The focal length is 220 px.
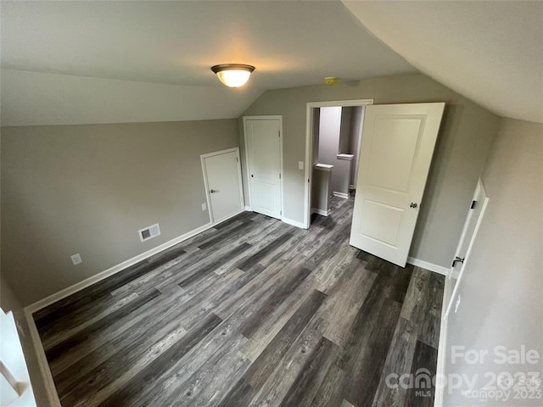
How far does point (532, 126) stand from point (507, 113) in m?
0.42

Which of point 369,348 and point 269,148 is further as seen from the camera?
point 269,148

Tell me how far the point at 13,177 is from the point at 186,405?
2512 millimetres

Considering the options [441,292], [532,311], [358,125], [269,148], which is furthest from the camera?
[358,125]

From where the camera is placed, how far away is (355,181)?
5367mm

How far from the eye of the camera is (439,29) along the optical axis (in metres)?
0.54

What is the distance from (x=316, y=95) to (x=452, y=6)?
2.82 metres

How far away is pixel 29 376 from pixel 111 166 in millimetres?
2091

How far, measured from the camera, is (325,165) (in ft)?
13.8

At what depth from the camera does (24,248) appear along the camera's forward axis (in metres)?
2.22

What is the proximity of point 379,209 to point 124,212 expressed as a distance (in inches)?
130

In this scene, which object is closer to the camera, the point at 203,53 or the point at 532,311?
the point at 532,311

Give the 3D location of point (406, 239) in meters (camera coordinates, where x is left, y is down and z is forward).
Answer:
(-1.64, 0.44, 2.68)

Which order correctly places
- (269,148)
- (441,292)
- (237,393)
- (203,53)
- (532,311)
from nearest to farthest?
(532,311) < (203,53) < (237,393) < (441,292) < (269,148)

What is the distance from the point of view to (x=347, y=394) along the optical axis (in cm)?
161

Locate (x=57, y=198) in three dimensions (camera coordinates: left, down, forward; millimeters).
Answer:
(2273, -50, 2344)

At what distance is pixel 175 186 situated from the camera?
10.9 ft

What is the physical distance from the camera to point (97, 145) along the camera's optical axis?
8.20 feet

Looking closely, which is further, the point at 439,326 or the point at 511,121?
the point at 439,326

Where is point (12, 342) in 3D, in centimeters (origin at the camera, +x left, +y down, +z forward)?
(158, 85, 135)

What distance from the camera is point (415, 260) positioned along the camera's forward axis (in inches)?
112

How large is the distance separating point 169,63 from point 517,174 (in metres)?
2.17

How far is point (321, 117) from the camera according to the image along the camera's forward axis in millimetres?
4641
